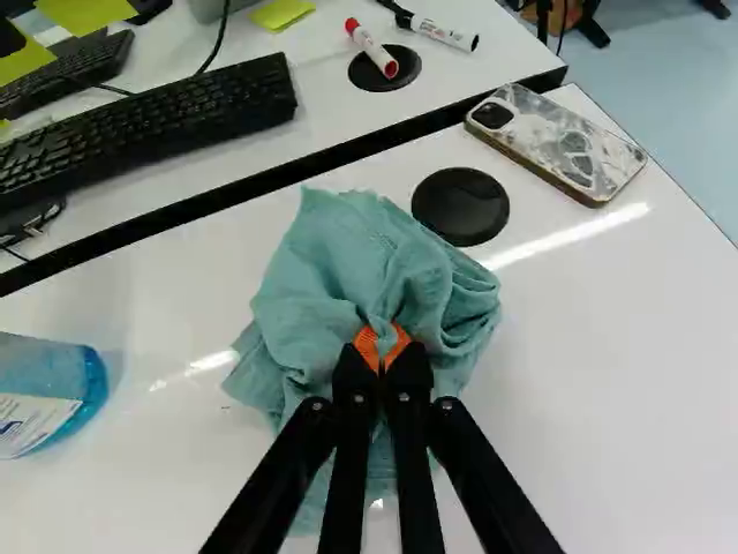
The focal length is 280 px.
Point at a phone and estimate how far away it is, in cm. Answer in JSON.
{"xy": [588, 162], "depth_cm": 25.1}
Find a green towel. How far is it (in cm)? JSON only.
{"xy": [354, 264], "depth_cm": 15.3}
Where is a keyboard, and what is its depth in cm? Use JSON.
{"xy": [188, 114], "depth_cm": 29.9}
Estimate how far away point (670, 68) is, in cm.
133.1
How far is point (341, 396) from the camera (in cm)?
12.1
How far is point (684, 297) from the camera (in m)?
0.21
